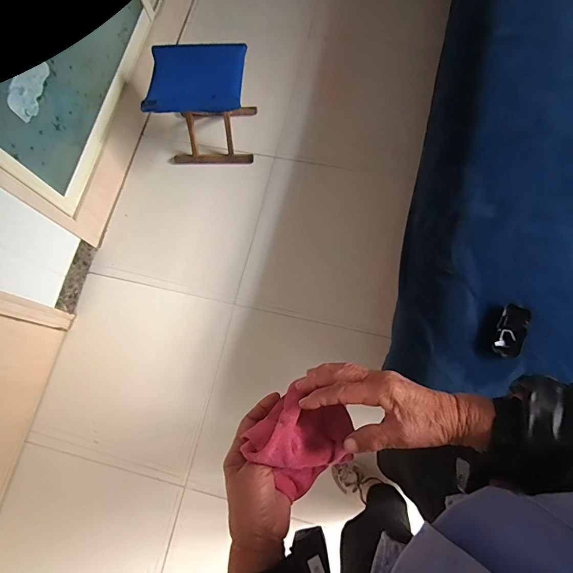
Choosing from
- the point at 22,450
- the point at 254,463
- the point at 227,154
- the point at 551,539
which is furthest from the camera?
the point at 227,154

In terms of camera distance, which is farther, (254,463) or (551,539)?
(254,463)

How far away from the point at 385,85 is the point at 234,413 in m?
1.354

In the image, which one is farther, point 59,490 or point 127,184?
point 127,184

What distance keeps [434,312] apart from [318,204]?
0.692 meters

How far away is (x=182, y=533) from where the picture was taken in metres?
1.182

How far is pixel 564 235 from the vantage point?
2.731ft

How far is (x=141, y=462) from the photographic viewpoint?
1.331 metres

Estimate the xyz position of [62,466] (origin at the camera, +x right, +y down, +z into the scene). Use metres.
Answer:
(-0.740, 0.595, 1.251)

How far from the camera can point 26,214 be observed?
44.07 inches

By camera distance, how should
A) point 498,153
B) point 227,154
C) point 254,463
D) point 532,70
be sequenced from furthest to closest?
1. point 227,154
2. point 532,70
3. point 498,153
4. point 254,463

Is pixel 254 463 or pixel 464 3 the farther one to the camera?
pixel 464 3

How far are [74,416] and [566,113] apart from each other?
1.690 metres

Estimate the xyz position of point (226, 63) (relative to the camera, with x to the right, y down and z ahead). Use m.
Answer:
(-0.198, -0.742, 1.263)

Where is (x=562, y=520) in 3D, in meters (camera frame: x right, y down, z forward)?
(0.184, 0.156, 0.252)

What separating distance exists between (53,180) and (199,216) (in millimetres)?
506

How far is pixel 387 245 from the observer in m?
1.314

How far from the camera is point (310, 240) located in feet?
4.525

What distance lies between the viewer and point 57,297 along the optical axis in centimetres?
128.9

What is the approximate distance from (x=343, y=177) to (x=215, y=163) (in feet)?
1.671

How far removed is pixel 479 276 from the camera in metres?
0.809

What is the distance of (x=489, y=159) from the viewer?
0.884 meters

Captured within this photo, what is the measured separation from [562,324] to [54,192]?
1.427m
